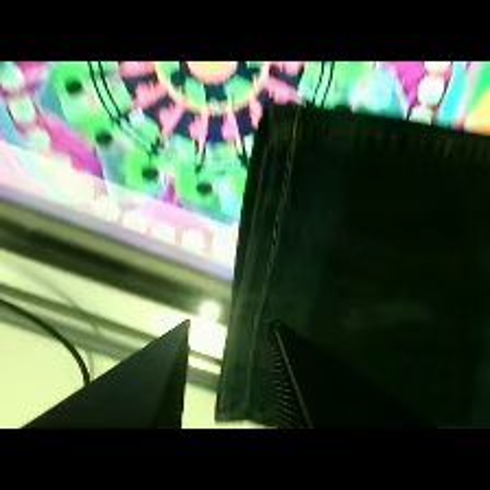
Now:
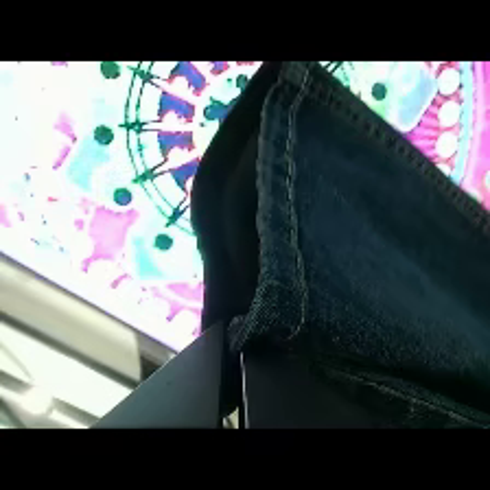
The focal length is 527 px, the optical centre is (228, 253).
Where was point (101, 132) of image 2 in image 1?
[64, 91]
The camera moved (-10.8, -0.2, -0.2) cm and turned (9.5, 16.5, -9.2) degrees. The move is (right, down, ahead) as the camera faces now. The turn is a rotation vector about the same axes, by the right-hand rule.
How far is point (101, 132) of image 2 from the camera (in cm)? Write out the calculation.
In image 1: (64, 91)
Lens distortion: small
Without the rotation = (64, 91) rotated by (-9.5, -16.5, 9.2) degrees = (-86, 129)
Disparity in x = -86 - 101 = -187 px
Pixels from centre = -86 - 228 = -314 px
Depth = (focal length * move right - pixels from centre * move ahead) / disparity = (527 * (-10.8) - (-314) * (-0.2)) / (-187) = (-5691.6 - 62.8) / (-187) = -5754.4 / (-187) = 30.8 cm
